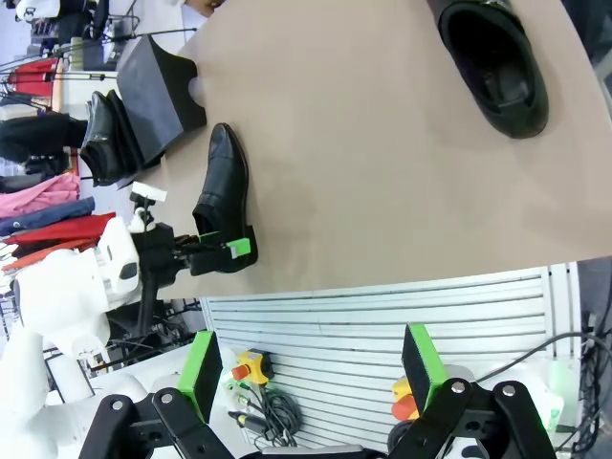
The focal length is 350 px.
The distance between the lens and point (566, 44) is 25.0 centimeters.
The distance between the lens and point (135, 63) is 64.5 centimeters.
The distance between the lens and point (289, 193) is 55.8 centimeters.
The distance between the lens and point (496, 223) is 35.2 centimeters.
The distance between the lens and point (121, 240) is 38.0 centimeters.
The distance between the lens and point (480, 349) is 51.2 centimeters.
